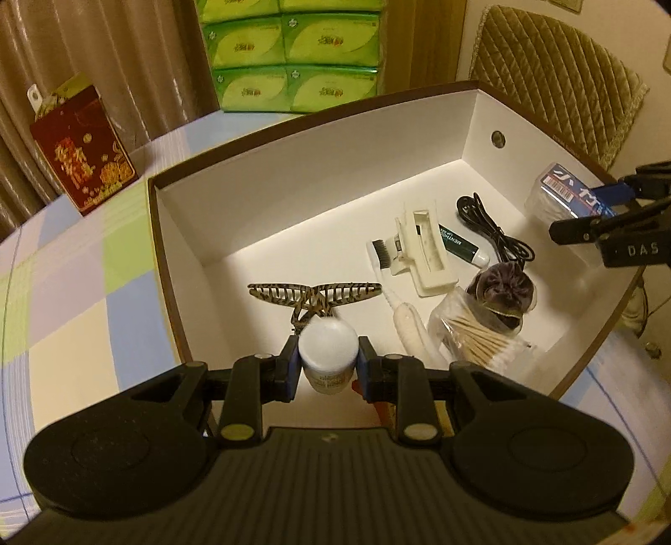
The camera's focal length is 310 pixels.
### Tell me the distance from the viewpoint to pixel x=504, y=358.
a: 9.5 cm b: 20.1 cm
b: 20.1 cm

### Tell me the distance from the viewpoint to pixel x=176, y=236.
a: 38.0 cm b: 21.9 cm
b: 21.9 cm

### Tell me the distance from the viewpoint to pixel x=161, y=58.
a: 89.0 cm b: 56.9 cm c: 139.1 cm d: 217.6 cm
a: 89.0 cm

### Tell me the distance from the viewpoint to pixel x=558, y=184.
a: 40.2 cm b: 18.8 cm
b: 18.8 cm

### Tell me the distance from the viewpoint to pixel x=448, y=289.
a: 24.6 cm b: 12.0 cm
a: 24.6 cm

